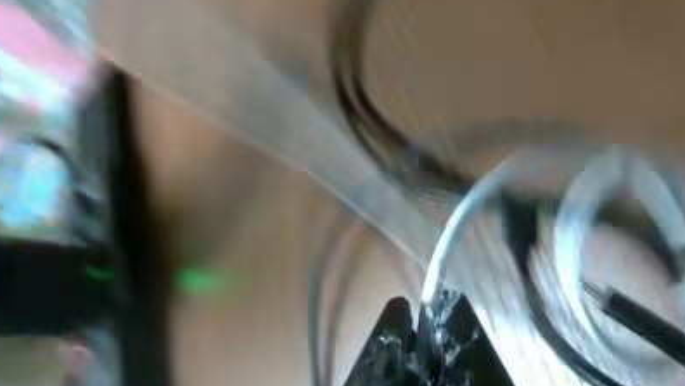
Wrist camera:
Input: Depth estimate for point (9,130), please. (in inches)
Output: 42.4 in or so.
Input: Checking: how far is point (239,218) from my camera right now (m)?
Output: 0.364 m.
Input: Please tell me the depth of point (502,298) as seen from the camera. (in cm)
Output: Close to 23.0 cm.
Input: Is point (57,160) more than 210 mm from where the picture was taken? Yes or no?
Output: yes
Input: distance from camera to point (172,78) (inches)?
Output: The depth is 18.3 in.
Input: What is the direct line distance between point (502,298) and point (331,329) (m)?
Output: It comes to 0.098 m.
